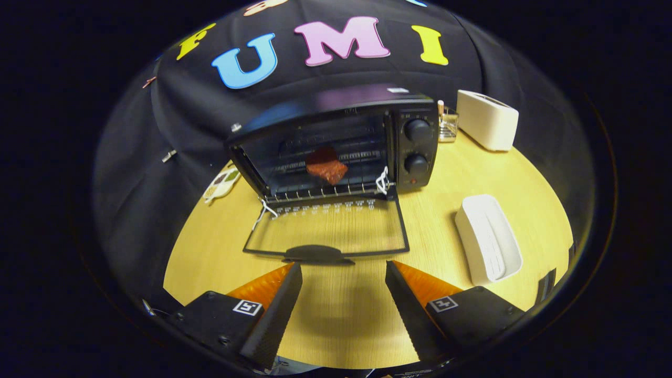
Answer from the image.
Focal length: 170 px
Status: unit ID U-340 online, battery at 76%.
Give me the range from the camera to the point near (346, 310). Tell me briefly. Around 182 millimeters.
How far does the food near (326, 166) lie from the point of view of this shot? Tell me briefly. Close to 288 millimeters.
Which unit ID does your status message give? U-340
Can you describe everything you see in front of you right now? I see a black toaster oven standing open on a light wood-coloured table, with a reddish-brown item inside. A white toaster-like appliance and a white rectangular container are to the right, and a dark cloth with colourful letters hangs behind. My two gripper fingers, with orange parts, reach in from the bottom of the view.
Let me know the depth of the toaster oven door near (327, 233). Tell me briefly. Estimated at 286 millimeters.
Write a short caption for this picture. A robot gripper faces an open toaster oven on a light wood-coloured table.
